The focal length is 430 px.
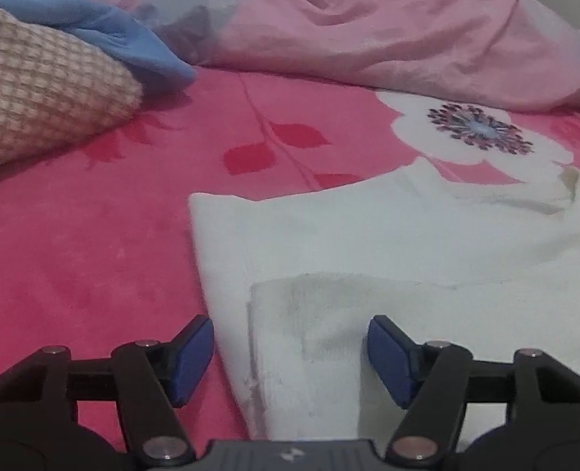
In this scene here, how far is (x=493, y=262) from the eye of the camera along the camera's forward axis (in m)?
0.24

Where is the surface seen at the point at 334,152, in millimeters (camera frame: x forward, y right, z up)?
(362, 38, 72)

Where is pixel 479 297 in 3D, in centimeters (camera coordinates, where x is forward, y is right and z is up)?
(19.3, 9.3, -3.1)

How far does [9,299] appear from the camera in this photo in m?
0.18

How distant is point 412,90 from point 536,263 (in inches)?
13.01

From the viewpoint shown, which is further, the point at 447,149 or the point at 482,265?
the point at 447,149

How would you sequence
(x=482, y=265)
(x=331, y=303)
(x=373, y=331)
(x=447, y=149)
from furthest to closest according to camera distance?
1. (x=447, y=149)
2. (x=482, y=265)
3. (x=331, y=303)
4. (x=373, y=331)

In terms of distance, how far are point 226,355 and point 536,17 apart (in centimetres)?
71.3

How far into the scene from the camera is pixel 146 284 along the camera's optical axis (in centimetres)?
20.9

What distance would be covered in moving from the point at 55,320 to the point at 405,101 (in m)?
0.44

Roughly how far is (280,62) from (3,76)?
31.6 cm

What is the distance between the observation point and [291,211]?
253mm

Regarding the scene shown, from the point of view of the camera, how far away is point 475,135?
43.4cm

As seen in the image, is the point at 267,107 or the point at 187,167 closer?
the point at 187,167

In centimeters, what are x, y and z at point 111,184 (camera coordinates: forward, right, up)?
(28.5, -12.8, 3.6)

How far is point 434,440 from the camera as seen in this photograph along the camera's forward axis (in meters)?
0.06

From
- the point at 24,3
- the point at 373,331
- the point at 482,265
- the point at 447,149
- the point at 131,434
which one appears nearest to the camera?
the point at 131,434

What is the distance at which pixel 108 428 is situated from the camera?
0.459ft

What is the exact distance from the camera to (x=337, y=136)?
38.8 centimetres

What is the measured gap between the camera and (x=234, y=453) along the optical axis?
0.06 metres

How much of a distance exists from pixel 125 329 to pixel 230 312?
0.05 m

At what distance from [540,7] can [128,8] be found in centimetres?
67.3
